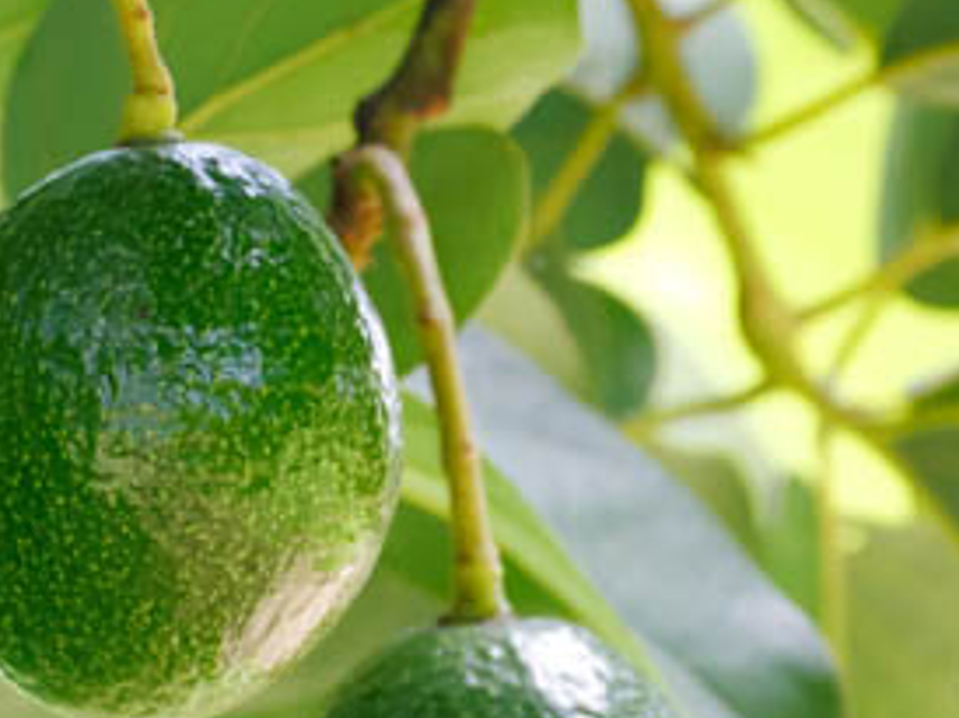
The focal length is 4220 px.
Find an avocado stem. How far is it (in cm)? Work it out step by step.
Pixel: (442, 376)
Endpoints: (379, 141), (495, 618)
Apparent size = sqrt((495 - 379)**2 + (618 - 141)**2) = 491 px
Actual size ~ 7.1 cm
Distance from the camera = focal length * actual size / apparent size = 4220 * 7.1 / 491 = 61.0 cm
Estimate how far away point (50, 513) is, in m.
0.54
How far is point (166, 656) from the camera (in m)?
0.54
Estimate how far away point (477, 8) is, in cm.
64.4
